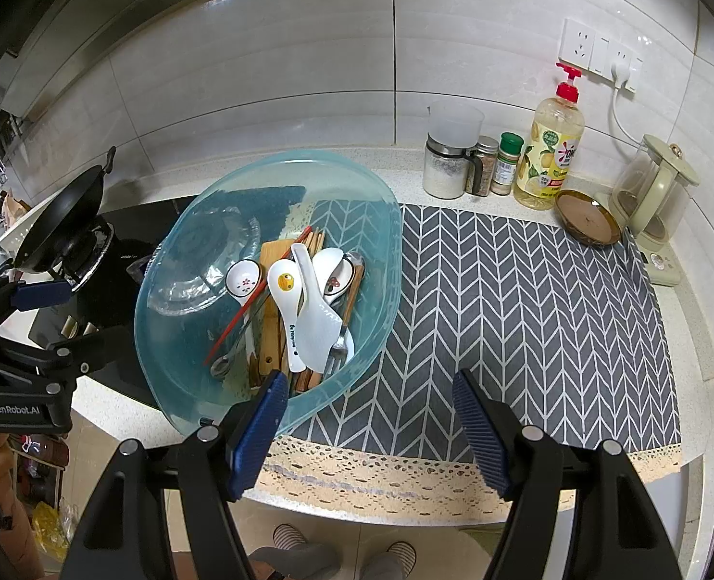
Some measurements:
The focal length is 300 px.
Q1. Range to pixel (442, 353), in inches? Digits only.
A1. 12.2

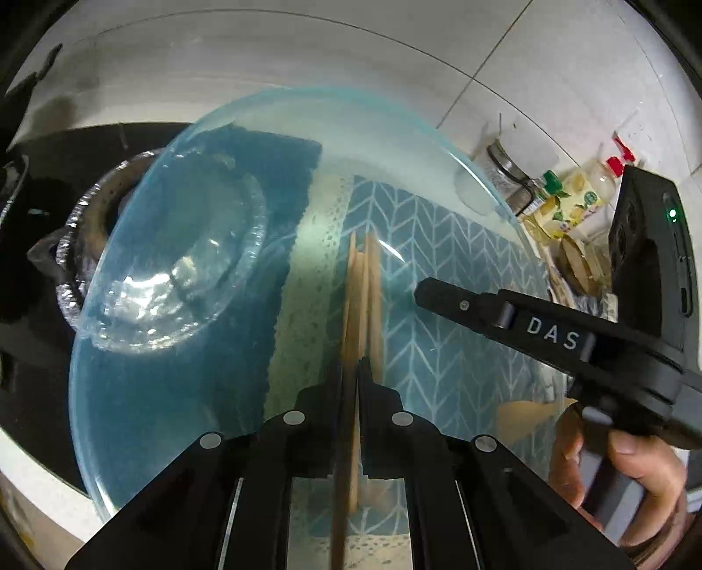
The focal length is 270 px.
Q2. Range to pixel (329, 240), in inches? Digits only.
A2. 9.2

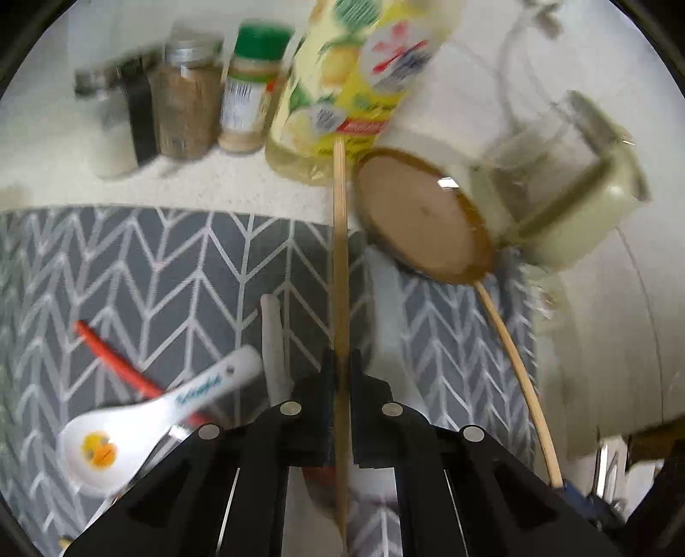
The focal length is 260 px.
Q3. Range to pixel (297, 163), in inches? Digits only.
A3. 7.2

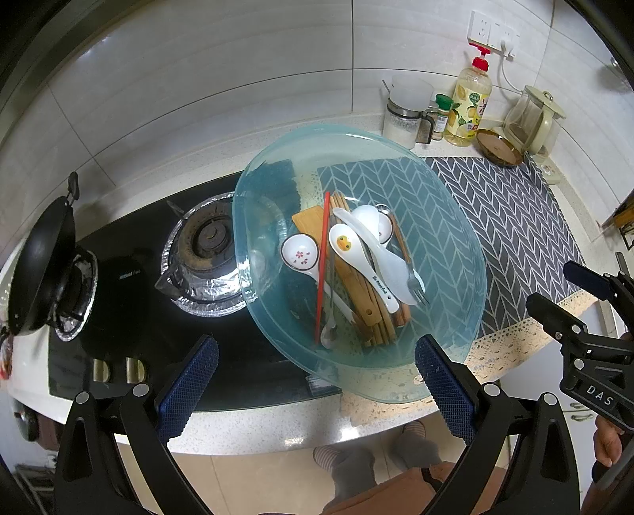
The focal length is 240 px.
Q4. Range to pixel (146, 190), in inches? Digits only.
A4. 18.2

